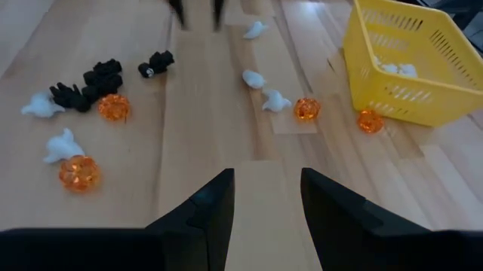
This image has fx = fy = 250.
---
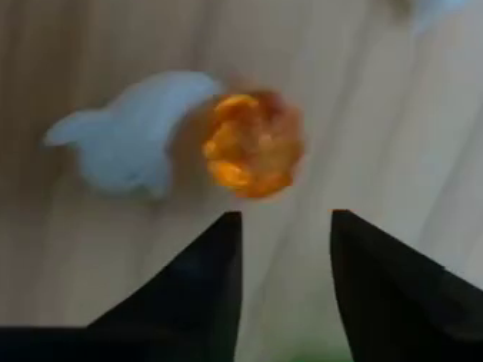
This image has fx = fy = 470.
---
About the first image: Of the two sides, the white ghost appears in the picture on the left.
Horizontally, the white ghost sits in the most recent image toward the left.
